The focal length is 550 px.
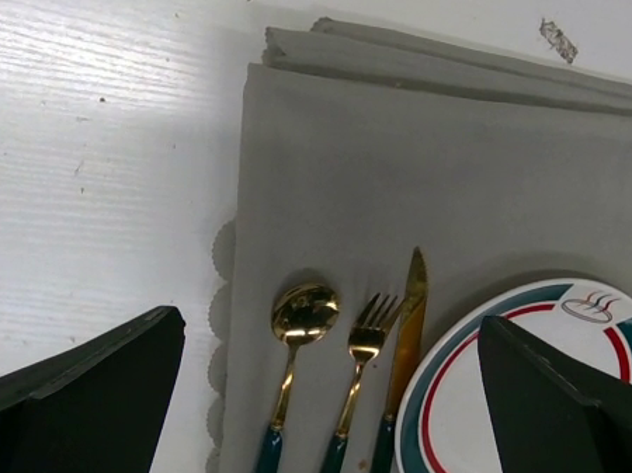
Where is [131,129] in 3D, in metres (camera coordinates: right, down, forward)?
(-0.095, -0.055, 0.293)

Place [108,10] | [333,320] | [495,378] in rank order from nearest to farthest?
[495,378] < [108,10] < [333,320]

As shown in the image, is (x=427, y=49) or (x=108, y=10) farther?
(x=427, y=49)

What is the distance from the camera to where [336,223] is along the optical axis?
0.314 m

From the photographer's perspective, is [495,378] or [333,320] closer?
[495,378]

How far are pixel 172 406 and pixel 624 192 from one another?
1.027ft

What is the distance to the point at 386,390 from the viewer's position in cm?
35.7

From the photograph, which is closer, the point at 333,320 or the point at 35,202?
the point at 35,202

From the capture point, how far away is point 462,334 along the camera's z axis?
1.095 feet

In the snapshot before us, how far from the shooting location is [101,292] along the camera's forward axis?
31.3 cm

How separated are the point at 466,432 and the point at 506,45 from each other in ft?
0.832

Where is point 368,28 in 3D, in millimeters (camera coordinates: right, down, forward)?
(28, -110, 296)

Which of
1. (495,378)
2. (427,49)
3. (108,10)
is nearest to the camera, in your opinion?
(495,378)

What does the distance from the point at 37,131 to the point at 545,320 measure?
1.046 feet

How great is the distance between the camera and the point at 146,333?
0.126m

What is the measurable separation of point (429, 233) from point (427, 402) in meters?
0.113

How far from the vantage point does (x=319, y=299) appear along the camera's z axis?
1.033 ft

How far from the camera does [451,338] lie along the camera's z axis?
0.328 meters

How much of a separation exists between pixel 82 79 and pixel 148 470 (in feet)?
0.714

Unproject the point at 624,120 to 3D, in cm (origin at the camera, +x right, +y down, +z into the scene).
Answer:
(18.2, -6.9, 31.6)

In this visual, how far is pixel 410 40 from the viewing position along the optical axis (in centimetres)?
30.2

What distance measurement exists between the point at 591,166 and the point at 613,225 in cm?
4.8

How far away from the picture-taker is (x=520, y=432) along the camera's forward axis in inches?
4.39
